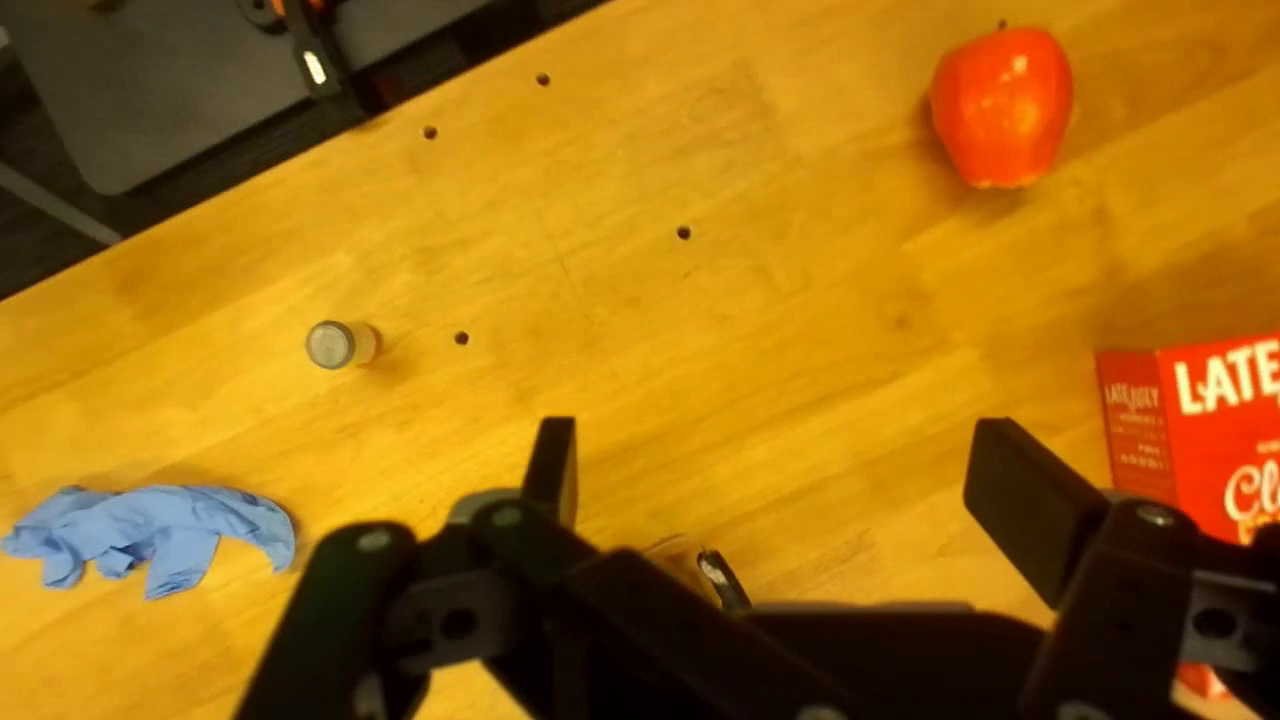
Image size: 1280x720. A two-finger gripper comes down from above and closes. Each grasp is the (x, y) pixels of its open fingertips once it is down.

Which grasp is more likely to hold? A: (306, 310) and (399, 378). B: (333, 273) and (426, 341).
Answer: A

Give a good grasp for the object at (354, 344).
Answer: [[352, 305], [352, 385]]

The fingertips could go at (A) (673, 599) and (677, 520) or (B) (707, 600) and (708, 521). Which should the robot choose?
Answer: B

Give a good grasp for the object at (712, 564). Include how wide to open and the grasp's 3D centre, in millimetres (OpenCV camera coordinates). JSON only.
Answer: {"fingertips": [[698, 583], [739, 542]], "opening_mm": 35, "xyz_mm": [45, 118, 434]}

